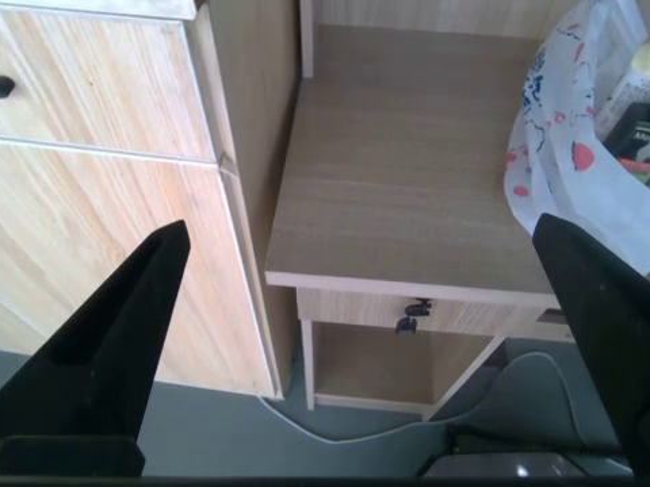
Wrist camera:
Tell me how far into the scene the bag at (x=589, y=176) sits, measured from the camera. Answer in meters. 0.436 m.
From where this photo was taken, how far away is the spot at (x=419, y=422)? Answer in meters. 1.051 m.
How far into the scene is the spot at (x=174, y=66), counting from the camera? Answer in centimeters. 31.8 cm.
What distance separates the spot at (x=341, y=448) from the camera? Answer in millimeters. 1016 mm.
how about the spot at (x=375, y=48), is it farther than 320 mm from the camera Yes.
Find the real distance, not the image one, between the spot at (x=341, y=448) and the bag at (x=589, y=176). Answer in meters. 0.814 m.
